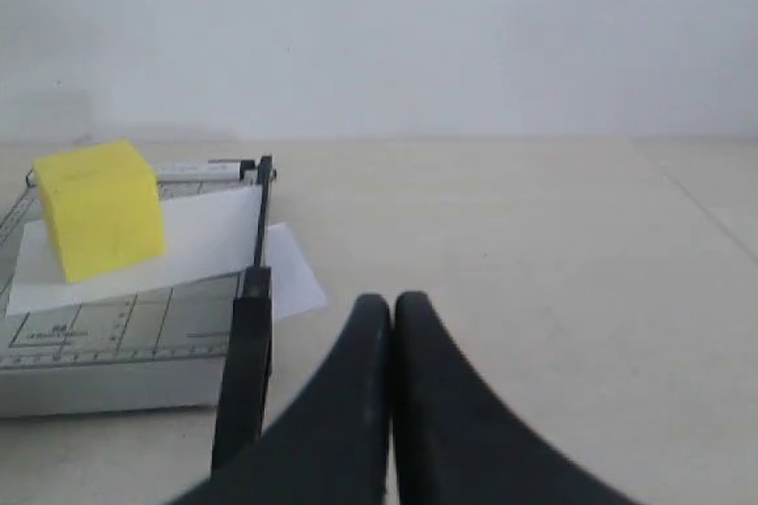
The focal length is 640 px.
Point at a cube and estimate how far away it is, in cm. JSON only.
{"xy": [98, 190], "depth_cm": 40.0}
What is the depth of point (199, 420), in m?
0.363
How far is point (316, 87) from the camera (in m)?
0.677
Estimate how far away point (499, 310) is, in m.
0.458
